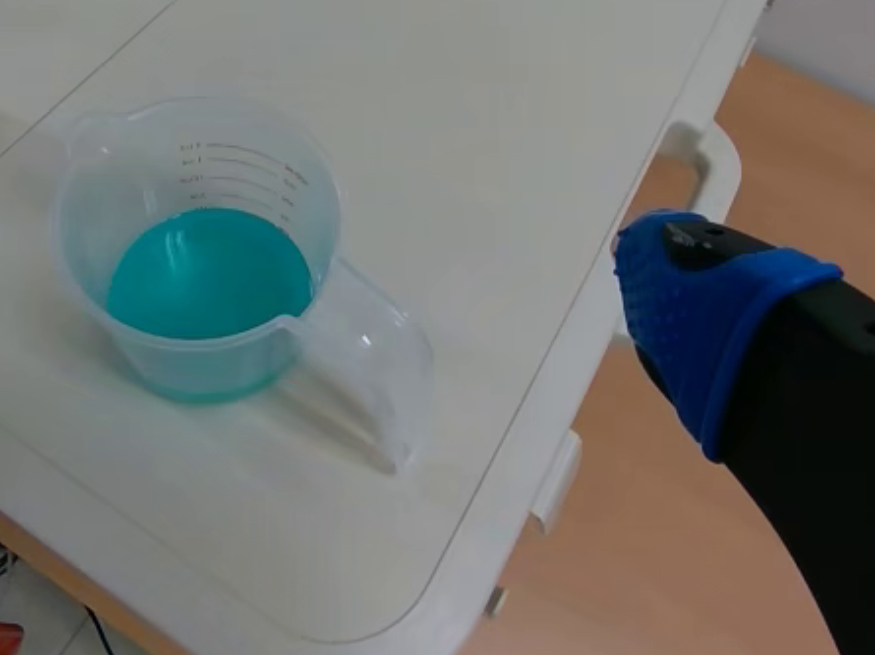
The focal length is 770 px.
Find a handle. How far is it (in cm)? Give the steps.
Pixel: (360, 380)
Edges: (325, 425), (405, 313)
Size in pixels = sqrt((405 - 325)^2 + (425 - 313)^2) = 138 px
Actual size ≈ 5.7 cm
Depth = focal length * actual size / size in pixels = 770 * 5.7 / 138 = 31.8 cm
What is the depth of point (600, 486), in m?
0.495
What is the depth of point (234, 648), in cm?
26.9
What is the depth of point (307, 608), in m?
0.279
